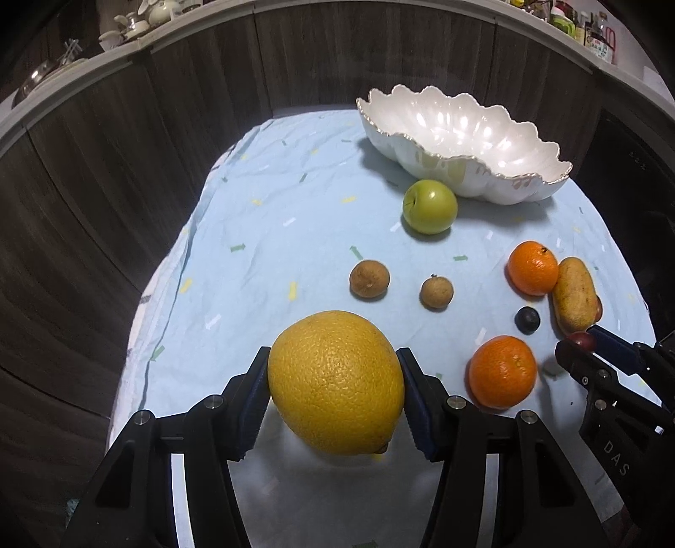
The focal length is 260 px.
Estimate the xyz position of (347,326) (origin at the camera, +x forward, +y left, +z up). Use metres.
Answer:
(0.093, -0.005, -0.014)

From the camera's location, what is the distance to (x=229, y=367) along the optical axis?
153mm

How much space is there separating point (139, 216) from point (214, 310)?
0.68 metres

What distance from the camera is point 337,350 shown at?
3.35 inches

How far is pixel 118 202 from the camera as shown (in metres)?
0.50

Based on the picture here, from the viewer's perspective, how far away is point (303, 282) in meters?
0.19

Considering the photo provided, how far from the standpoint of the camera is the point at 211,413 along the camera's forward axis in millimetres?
65

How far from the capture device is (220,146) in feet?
2.25

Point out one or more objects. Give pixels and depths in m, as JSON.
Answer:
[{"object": "large yellow citrus", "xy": [335, 381], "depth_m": 0.079}]

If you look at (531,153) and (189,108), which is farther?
(189,108)

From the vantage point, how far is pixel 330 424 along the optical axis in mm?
76

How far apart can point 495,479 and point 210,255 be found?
275mm

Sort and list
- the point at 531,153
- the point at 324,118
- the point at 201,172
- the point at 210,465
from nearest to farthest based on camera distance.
the point at 210,465 < the point at 531,153 < the point at 324,118 < the point at 201,172

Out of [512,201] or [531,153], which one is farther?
[531,153]

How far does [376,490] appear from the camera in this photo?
0.11m

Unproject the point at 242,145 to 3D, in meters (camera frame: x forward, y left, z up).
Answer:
(0.318, 0.132, 0.204)

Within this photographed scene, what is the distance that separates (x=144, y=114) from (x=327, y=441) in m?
0.90

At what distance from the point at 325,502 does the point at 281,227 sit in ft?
0.70
